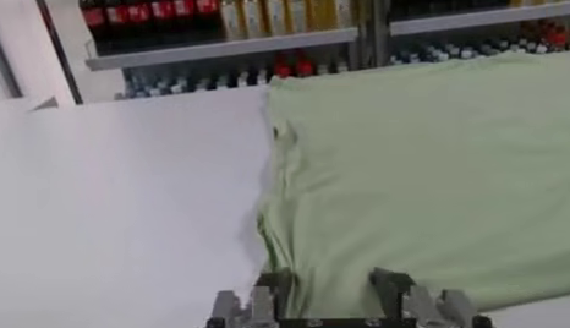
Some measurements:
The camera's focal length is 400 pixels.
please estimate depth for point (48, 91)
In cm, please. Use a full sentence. Point (48, 91) appears at a camera distance of 202.1 centimeters.
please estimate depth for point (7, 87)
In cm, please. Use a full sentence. Point (7, 87) appears at a camera distance of 194.1 centimeters.
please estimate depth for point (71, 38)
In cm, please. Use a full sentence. Point (71, 38) appears at a camera distance of 136.5 centimeters.
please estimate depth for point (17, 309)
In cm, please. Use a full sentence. Point (17, 309) appears at a camera distance of 25.7 centimeters.
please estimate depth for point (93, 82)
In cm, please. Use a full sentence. Point (93, 82) appears at a camera distance of 145.8 centimeters.
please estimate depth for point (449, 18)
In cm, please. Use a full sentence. Point (449, 18) appears at a camera distance of 105.9 centimeters.
